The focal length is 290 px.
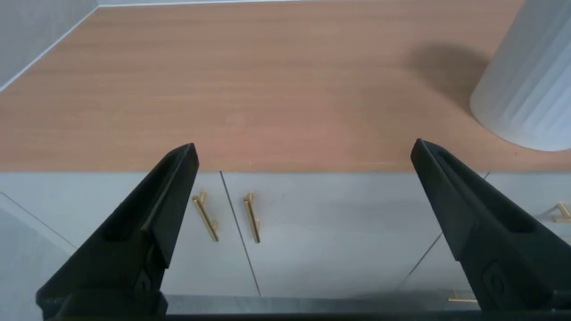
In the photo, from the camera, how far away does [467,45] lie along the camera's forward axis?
0.596 meters

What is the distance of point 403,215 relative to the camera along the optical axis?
0.499 metres

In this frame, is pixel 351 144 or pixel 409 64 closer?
pixel 351 144

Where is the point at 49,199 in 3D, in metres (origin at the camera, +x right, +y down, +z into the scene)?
(-0.393, 0.058, 0.464)

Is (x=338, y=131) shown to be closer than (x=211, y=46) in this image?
Yes

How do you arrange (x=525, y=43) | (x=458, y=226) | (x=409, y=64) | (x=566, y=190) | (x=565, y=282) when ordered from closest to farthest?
(x=565, y=282) → (x=458, y=226) → (x=525, y=43) → (x=566, y=190) → (x=409, y=64)

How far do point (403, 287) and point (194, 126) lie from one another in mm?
796

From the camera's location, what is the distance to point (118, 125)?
0.426 m

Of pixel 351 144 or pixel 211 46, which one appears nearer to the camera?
pixel 351 144

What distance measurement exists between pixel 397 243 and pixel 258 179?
1.208 ft

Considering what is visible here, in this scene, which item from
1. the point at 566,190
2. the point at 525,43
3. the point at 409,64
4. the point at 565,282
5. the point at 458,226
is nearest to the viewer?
the point at 565,282

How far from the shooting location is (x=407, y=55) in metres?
0.568

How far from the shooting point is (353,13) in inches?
27.88

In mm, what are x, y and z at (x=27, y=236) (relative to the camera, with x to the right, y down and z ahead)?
(-529, 148, 568)

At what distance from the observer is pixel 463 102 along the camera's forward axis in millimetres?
463

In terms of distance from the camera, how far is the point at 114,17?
689 millimetres

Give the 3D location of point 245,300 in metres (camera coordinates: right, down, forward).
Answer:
(-0.149, 0.488, 1.018)

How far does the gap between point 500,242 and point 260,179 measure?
35.3cm

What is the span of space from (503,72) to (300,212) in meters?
0.357

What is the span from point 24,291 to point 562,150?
0.970 metres

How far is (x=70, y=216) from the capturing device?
1.693 ft

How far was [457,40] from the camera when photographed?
0.613 m

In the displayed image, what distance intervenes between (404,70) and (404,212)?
25.9 centimetres
